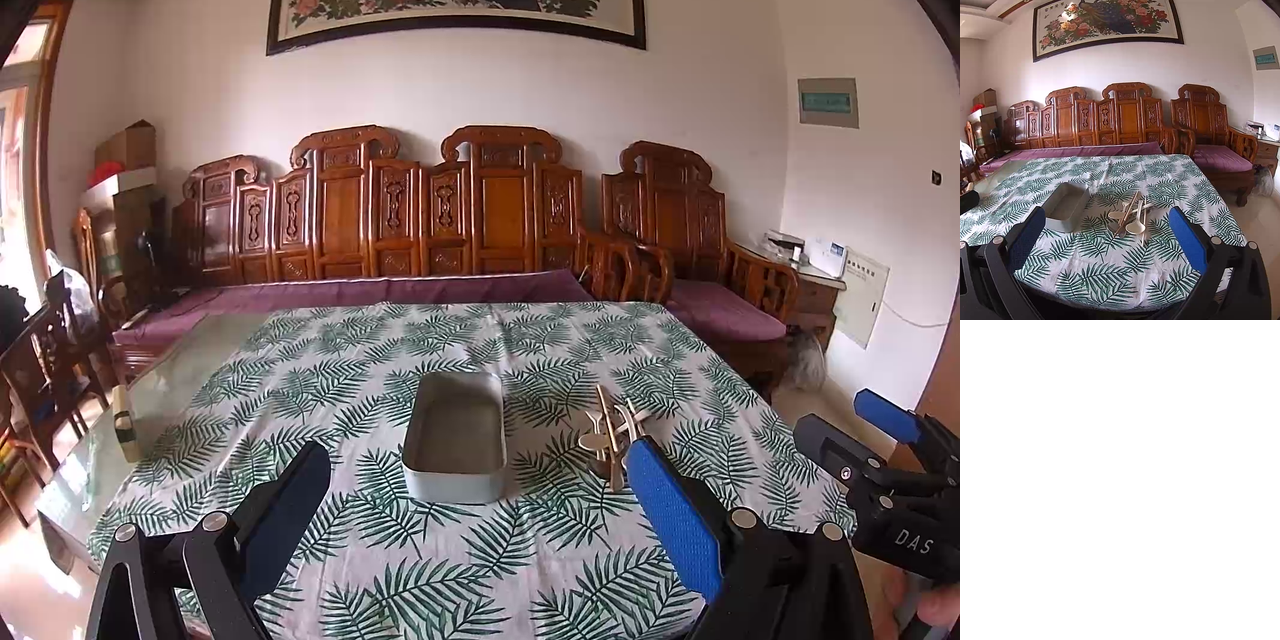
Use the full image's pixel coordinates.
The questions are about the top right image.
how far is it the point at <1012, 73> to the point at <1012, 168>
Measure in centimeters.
Just about 161.6 centimeters.

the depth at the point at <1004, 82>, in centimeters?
152.6 centimeters or so.

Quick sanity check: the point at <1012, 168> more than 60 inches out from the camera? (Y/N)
N

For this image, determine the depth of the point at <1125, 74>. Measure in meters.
1.448 meters, roughly.

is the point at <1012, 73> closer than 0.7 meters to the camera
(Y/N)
N

